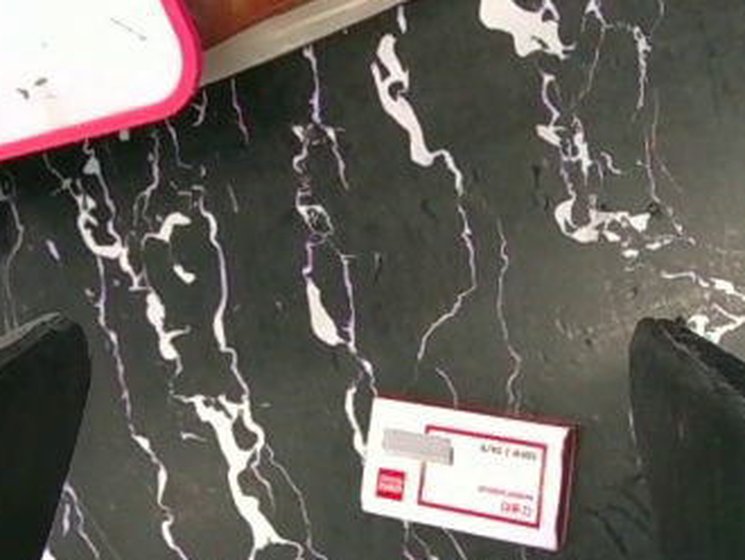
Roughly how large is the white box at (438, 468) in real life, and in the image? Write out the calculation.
True span ≈ 6.9 cm
Opposite edges: (366, 457), (566, 488)
Span in pixels = √((566 - 366)² + (488 - 457)²) = 202 px
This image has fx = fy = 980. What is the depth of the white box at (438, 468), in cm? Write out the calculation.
Distance = focal length · true span / span in pixels = 980 · 6.9 / 202 = 33.5 cm
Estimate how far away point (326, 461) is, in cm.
35.2
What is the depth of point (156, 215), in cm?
39.6
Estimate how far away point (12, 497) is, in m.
0.120
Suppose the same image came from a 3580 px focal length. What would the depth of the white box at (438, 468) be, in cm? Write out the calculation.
Distance = focal length · true span / span in pixels = 3580 · 6.9 / 202 = 122.3 cm
